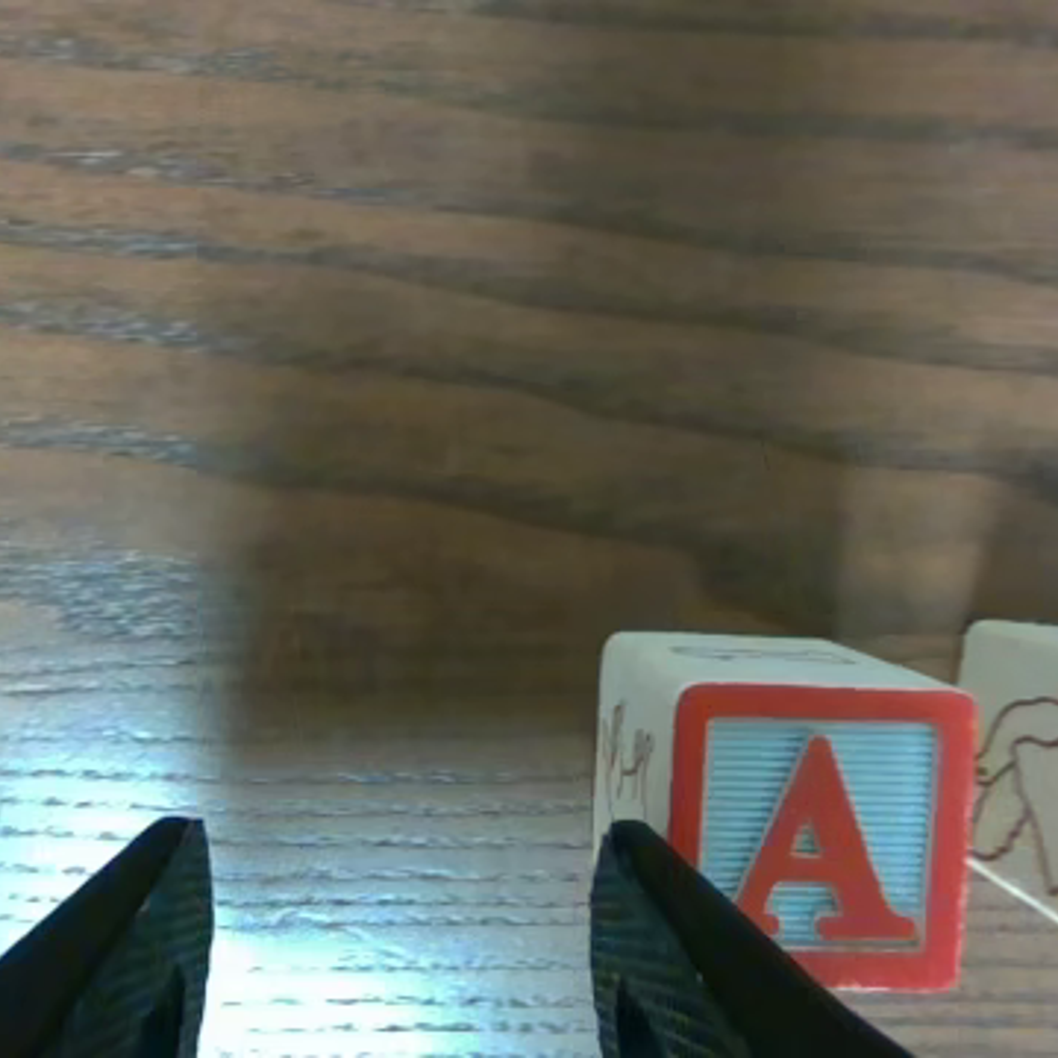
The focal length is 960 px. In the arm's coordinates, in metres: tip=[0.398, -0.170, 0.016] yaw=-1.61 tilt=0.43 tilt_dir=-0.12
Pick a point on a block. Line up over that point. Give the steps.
Block: at (786, 747)
Going straight down, the gripper lands at: (377, 791)
Gap right in the picture ≈ 0.037 m
Gap up in the picture ≈ 0.014 m
Picture right, in the arm's axes = (cos(yaw), sin(yaw)) = (cos(-1.61), sin(-1.61)) = (-0.039, -0.999)
Picture up, in the arm's axes = (-sin(yaw), cos(yaw)) = (0.999, -0.039)
Move = gap right * picture right + gap up * picture up = 0.037 * (-0.039, -0.999) + 0.014 * (0.999, -0.039) = (0.013, -0.038) m
New position = tip + move = (0.398, -0.170) + (0.013, -0.038) = (0.411, -0.208) m
Length of the move = sqrt(0.013^2 + (-0.038)^2) = 0.040 m
Lined up to begin with (within 0.02 m)? 0.040 >= 0.02, so no
